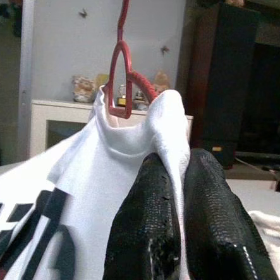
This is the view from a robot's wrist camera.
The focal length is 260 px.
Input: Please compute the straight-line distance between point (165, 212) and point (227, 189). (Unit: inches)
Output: Approximately 0.7 in
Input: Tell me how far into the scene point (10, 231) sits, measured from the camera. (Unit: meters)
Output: Approximately 0.269 m
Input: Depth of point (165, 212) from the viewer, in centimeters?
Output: Approximately 6.2 cm
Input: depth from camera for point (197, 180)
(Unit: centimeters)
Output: Approximately 7.1 cm
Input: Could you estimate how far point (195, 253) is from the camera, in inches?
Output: Approximately 2.4 in
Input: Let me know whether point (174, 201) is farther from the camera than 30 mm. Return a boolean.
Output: True
